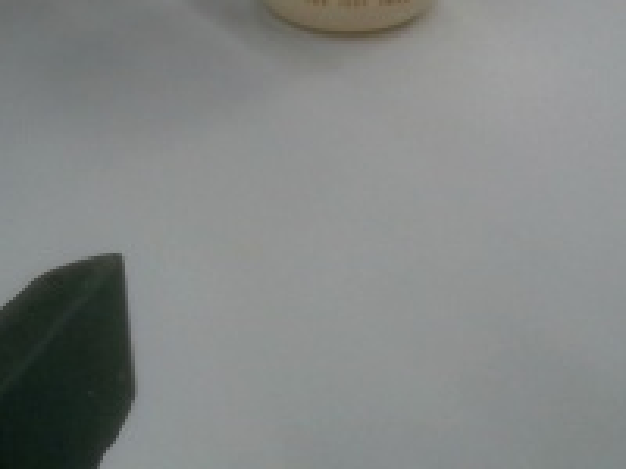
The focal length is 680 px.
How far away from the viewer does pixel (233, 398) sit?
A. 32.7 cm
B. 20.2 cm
B
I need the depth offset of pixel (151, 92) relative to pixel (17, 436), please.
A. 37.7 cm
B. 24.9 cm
B
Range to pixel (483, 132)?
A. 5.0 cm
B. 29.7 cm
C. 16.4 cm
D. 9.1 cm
B
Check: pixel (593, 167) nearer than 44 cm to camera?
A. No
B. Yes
B
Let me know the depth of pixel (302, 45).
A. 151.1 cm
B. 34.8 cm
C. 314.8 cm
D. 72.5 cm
B
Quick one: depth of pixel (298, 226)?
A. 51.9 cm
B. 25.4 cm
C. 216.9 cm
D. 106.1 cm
B
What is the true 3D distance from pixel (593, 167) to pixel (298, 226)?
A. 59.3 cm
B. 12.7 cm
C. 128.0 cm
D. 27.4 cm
B
